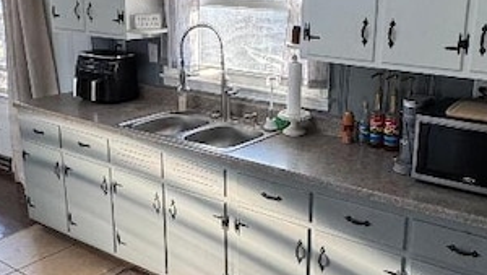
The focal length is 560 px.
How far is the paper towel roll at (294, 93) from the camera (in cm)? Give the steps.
Endpoints: (295, 56), (293, 122)
True size ~ 34.1 cm
Size in pixels = sqrt((295 - 293)**2 + (122 - 56)**2) = 66 px
Depth = focal length * true size / size in pixels = 560 * 34.1 / 66 = 289.3 cm
